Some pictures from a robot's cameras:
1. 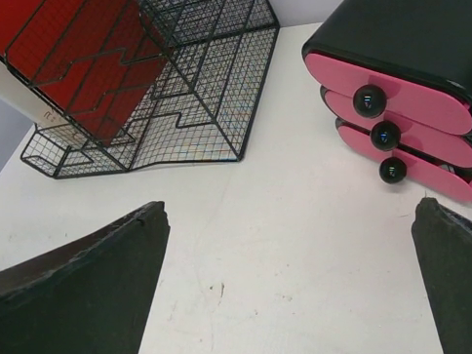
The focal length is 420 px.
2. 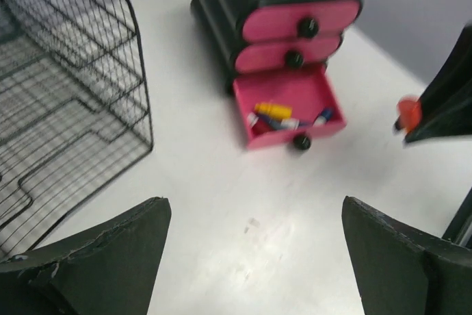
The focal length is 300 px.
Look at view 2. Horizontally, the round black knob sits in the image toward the right.
